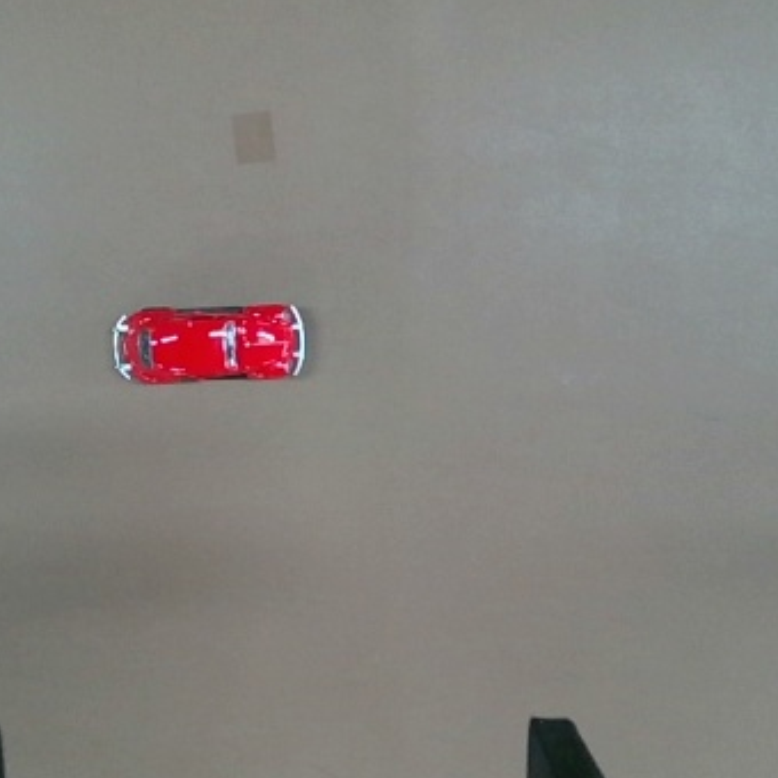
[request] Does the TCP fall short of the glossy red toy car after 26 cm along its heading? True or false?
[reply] True.
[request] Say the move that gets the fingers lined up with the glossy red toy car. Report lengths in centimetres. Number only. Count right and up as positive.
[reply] [-4.7, 6.6]
